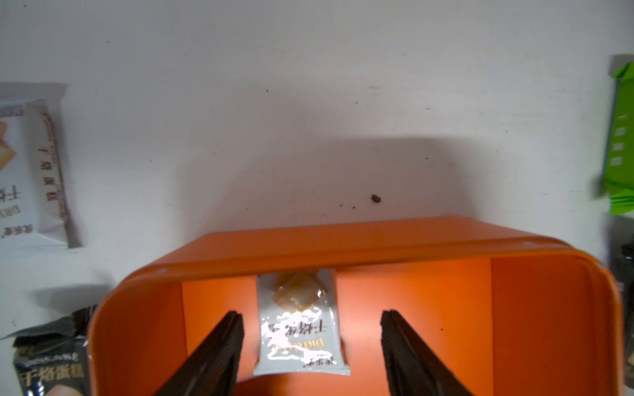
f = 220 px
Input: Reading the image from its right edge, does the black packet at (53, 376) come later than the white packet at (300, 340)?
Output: Yes
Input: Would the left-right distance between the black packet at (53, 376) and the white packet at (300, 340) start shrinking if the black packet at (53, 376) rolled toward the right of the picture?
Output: Yes
